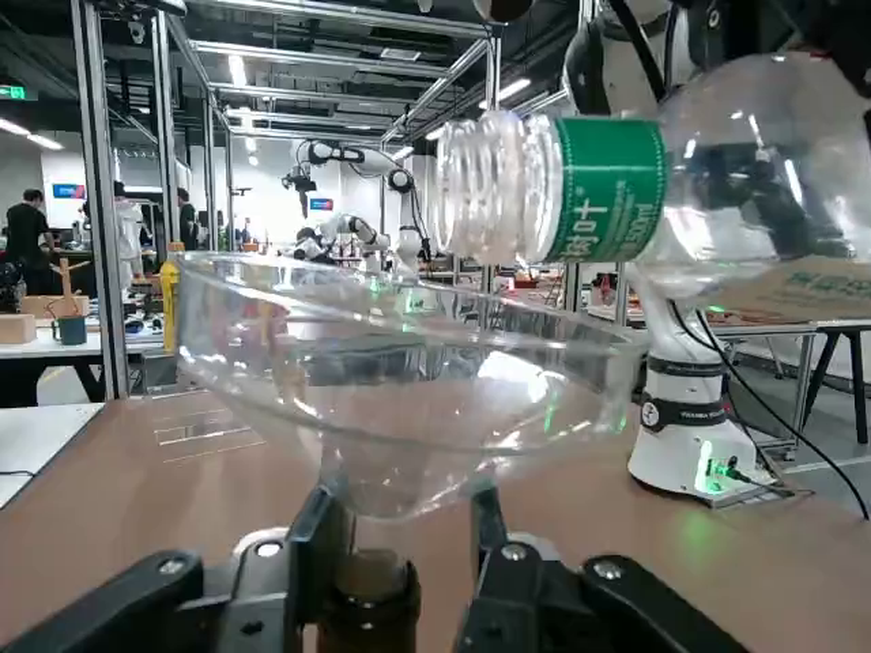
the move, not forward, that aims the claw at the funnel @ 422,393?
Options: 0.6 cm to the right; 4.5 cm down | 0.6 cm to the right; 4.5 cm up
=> 0.6 cm to the right; 4.5 cm up
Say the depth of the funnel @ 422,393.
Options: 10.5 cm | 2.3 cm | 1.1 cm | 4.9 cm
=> 10.5 cm
